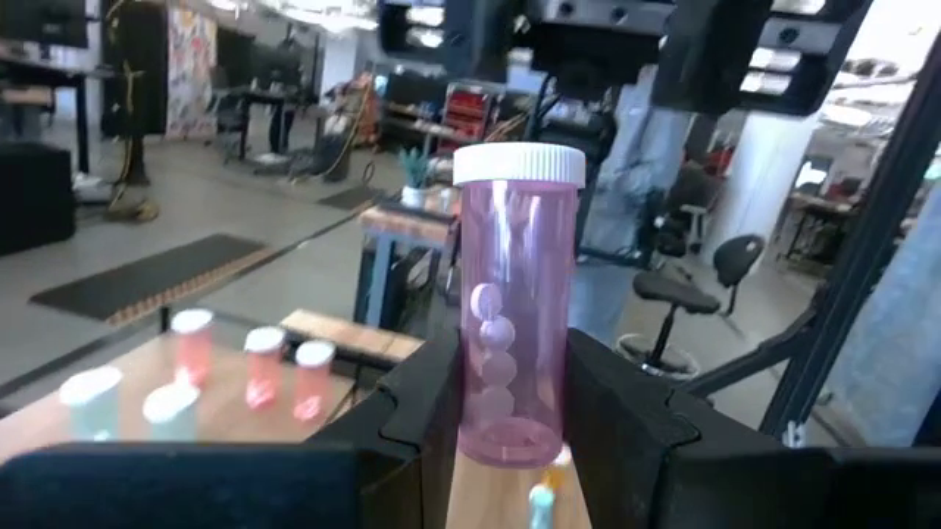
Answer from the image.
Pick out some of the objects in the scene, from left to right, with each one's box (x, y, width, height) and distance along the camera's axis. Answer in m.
- black desk: [0, 56, 115, 119], 3.231 m
- black floor mat: [31, 234, 240, 89], 2.567 m
- pink bottle with white cap: [171, 309, 42, 77], 0.380 m
- black office chair: [206, 66, 42, 99], 5.529 m
- black desk: [229, 88, 68, 74], 5.486 m
- pink bottle with white cap: [244, 326, 41, 83], 0.376 m
- pink bottle with white cap: [294, 341, 41, 79], 0.370 m
- black floor mat: [318, 187, 66, 23], 5.222 m
- potted plant: [398, 148, 33, 61], 1.999 m
- pink bottle with white cap: [454, 143, 131, 324], 0.095 m
- white pill: [470, 284, 33, 36], 0.098 m
- white pill: [481, 351, 37, 37], 0.097 m
- black desk: [784, 194, 72, 66], 4.860 m

